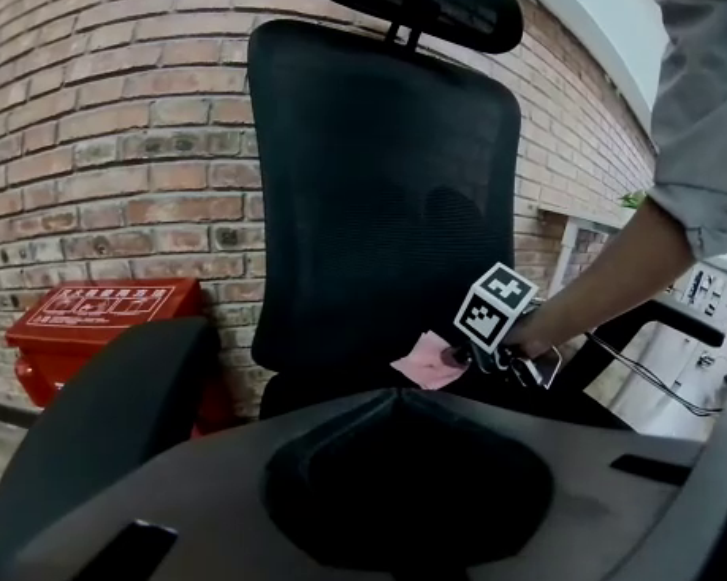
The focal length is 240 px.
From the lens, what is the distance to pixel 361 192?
0.332 m

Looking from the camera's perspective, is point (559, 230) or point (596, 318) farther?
point (559, 230)

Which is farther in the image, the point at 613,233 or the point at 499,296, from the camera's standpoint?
the point at 613,233

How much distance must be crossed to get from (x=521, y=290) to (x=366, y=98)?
357mm

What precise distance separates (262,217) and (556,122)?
964mm

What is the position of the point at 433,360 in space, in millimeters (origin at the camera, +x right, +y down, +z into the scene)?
(119, 123, 398)

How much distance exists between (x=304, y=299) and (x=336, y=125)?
10.05 inches

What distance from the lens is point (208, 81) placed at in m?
0.312

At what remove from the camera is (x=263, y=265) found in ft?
1.619

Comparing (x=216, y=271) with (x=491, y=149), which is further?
(x=216, y=271)

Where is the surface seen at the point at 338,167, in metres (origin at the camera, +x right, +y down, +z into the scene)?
(-0.039, -0.174, 0.316)

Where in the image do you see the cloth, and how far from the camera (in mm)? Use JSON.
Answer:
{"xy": [428, 360], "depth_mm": 403}

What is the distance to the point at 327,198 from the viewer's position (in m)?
0.319

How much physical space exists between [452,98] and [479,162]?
0.131 m

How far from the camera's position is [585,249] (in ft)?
2.879

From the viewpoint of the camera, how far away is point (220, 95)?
0.332 meters

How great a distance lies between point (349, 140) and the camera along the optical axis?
1.026 ft

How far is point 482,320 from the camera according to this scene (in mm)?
256
